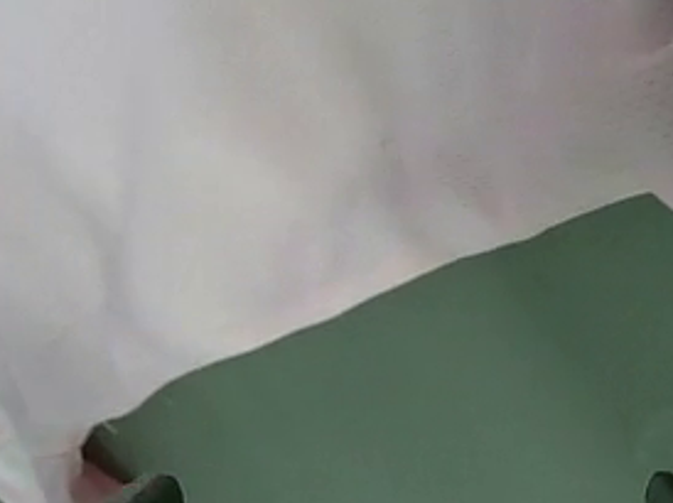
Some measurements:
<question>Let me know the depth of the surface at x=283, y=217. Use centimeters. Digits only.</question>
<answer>21.3</answer>
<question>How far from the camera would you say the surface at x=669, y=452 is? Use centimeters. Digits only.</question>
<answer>18.4</answer>
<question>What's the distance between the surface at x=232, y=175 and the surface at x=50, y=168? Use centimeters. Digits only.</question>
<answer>6.9</answer>
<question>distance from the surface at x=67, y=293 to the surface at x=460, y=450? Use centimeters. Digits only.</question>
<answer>14.0</answer>
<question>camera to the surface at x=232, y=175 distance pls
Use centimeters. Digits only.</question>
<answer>21.5</answer>
